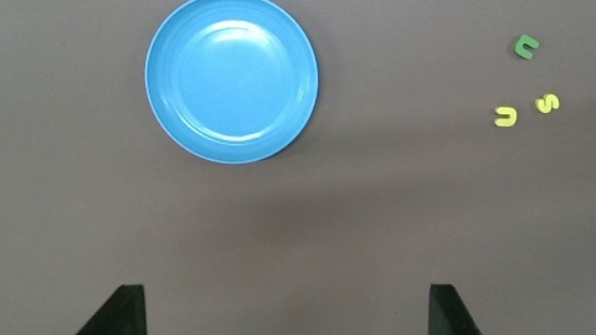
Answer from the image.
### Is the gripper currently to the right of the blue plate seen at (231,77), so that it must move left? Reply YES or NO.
YES

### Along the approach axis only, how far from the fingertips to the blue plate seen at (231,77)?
The blue plate seen at (231,77): 0.409 m.

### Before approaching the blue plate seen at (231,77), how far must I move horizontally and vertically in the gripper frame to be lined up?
The gripper should go 0.093 m left and 0.069 m up.

